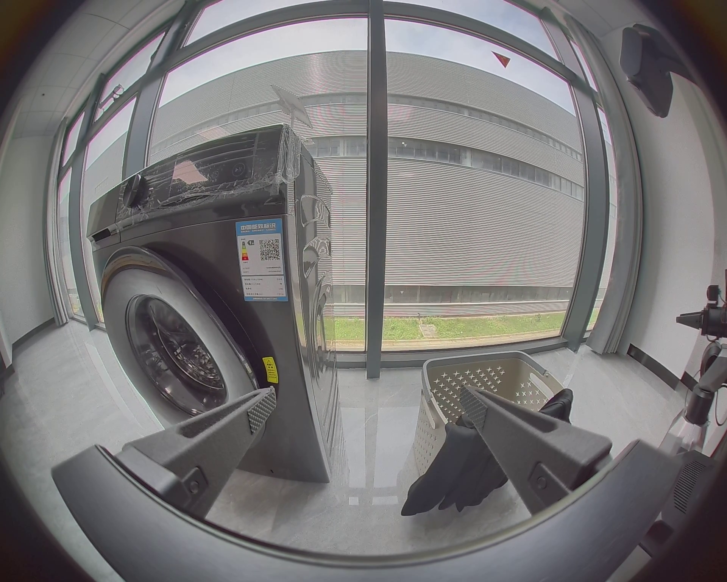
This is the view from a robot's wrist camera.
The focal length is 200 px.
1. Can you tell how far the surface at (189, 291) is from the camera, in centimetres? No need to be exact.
The camera is 20 centimetres from the surface at (189, 291).
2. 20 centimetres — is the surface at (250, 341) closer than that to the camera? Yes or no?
No.
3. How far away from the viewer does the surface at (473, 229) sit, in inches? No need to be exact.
Close to 34 inches.
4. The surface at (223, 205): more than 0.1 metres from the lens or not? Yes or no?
Yes.
